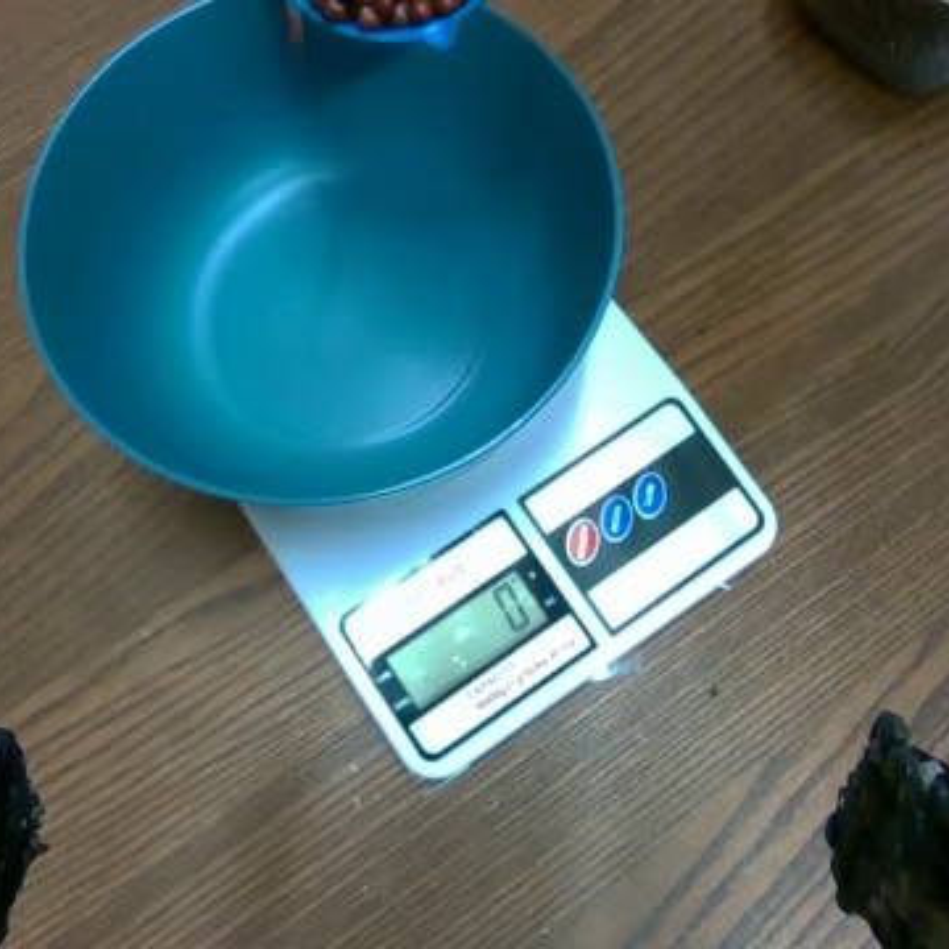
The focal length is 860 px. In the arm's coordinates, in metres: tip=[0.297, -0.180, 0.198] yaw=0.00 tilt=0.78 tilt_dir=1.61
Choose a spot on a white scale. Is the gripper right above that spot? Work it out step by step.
White scale: at (486, 581)
Where the gripper would land: (465, 767)
Gap right in the image: about 0.006 m
Gap up in the image: about 0.060 m
Image right, in the arm's axes = (cos(yaw), sin(yaw)) = (cos(0.00), sin(0.00)) = (1.000, 0.000)
Image up, in the arm's axes = (-sin(yaw), cos(yaw)) = (0.000, 1.000)
Move = gap right * image right + gap up * image up = 0.006 * (1.000, 0.000) + 0.060 * (0.000, 1.000) = (0.006, 0.060) m
Target = tip + move = (0.297, -0.180) + (0.006, 0.060) = (0.303, -0.120) m
Length of the move = sqrt(0.006^2 + 0.060^2) = 0.060 m
Lined up (within 0.02 m)? 0.060 >= 0.02, so no
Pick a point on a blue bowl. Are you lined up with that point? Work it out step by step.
Blue bowl: at (322, 228)
Where the gripper would land: (465, 767)
Gap right in the image: about -0.053 m
Gap up in the image: about 0.183 m
Image right, in the arm's axes = (cos(yaw), sin(yaw)) = (cos(0.00), sin(0.00)) = (1.000, 0.000)
Image up, in the arm's axes = (-sin(yaw), cos(yaw)) = (0.000, 1.000)
Move = gap right * image right + gap up * image up = -0.053 * (1.000, 0.000) + 0.183 * (0.000, 1.000) = (-0.053, 0.183) m
Target = tip + move = (0.297, -0.180) + (-0.053, 0.183) = (0.244, 0.003) m
Length of the move = sqrt((-0.053)^2 + 0.183^2) = 0.191 m
Lined up (within 0.02 m)? 0.191 >= 0.02, so no
